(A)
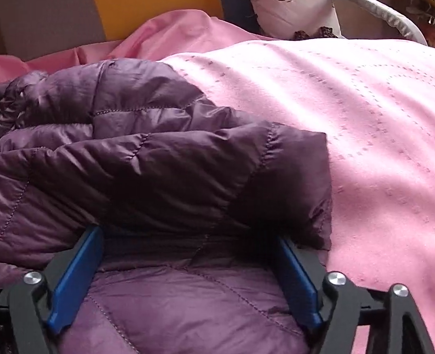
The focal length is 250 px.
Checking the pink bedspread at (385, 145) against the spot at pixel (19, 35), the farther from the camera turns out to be the spot at pixel (19, 35).
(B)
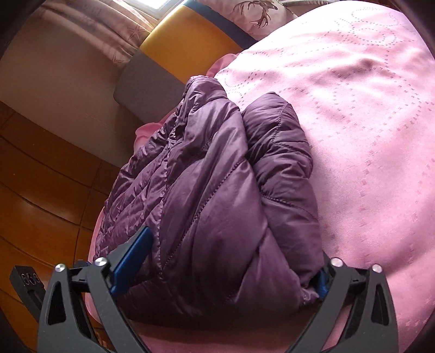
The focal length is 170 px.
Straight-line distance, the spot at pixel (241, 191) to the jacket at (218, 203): 1.4 cm.
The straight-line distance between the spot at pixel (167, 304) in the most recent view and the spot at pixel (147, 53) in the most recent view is 110.9 cm.
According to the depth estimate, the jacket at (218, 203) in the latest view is 8.7 cm from the camera.
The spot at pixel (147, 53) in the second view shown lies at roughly 70.6 cm from the camera.
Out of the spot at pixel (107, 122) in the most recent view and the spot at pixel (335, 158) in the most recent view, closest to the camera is the spot at pixel (335, 158) in the most recent view.
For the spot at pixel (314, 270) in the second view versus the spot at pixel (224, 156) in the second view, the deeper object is the spot at pixel (224, 156) in the second view.
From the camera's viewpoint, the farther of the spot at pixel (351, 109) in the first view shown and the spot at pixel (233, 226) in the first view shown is the spot at pixel (351, 109) in the first view shown.
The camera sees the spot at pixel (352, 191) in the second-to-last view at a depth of 12.7 cm.
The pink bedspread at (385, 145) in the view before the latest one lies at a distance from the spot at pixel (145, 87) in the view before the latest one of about 16.3 cm.
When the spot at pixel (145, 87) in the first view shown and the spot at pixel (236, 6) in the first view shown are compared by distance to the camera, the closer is the spot at pixel (145, 87) in the first view shown.
